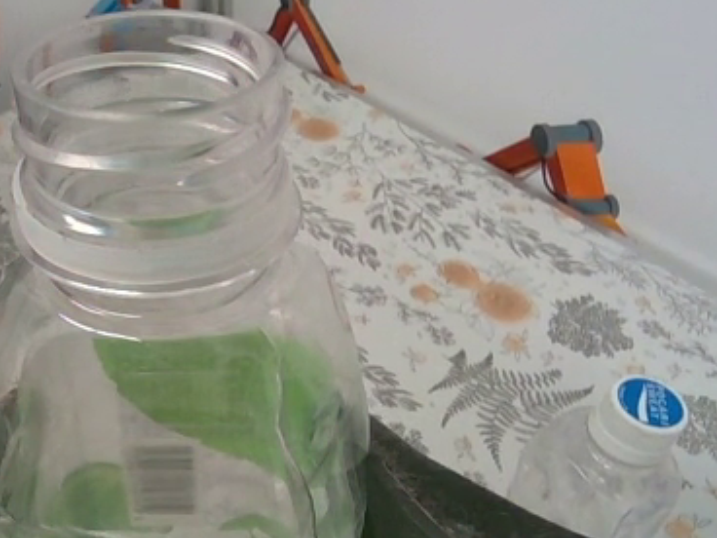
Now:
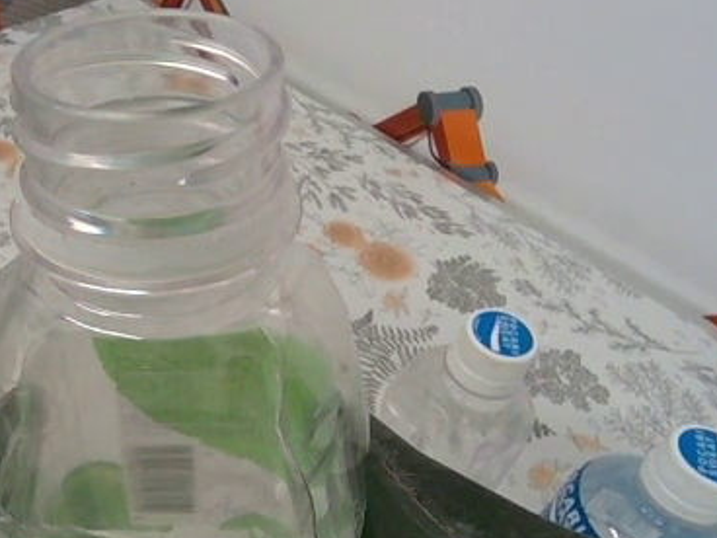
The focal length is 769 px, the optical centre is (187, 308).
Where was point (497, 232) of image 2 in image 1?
[621, 270]
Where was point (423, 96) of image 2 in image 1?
[537, 129]
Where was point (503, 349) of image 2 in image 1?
[652, 420]
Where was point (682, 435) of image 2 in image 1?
out of view
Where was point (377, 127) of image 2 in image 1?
[488, 160]
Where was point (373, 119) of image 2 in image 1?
[483, 152]
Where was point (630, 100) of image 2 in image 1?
out of view
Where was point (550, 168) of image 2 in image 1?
[676, 202]
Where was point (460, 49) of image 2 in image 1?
[578, 82]
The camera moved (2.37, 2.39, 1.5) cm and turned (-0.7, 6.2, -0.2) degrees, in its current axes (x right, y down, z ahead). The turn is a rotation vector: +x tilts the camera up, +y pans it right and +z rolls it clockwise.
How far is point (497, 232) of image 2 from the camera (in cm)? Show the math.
Same point in image 1: (621, 270)
Lens distortion: small
Corrected for the turn = (621, 270) rotated by (0.7, -6.2, 0.2) degrees = (518, 264)
Disparity in y = 264 - 232 = 32 px
Pixels from centre = 264 - 308 = -44 px
Depth = (focal length * move down - pixels from centre * move ahead) / disparity = (769 * 2.39 - (-44) * 1.5) / 32 = (1837.91 - (-66)) / 32 = 1903.91 / 32 = 59.5 cm
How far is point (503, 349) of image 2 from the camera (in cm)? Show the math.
Same point in image 1: (652, 420)
Lens distortion: small
Corrected for the turn = (652, 420) rotated by (0.7, -6.2, 0.2) degrees = (544, 406)
Disparity in y = 406 - 349 = 57 px
Pixels from centre = 406 - 308 = 98 px
Depth = (focal length * move down - pixels from centre * move ahead) / disparity = (769 * 2.39 - 98 * 1.5) / 57 = (1837.91 - 147) / 57 = 1690.91 / 57 = 29.7 cm
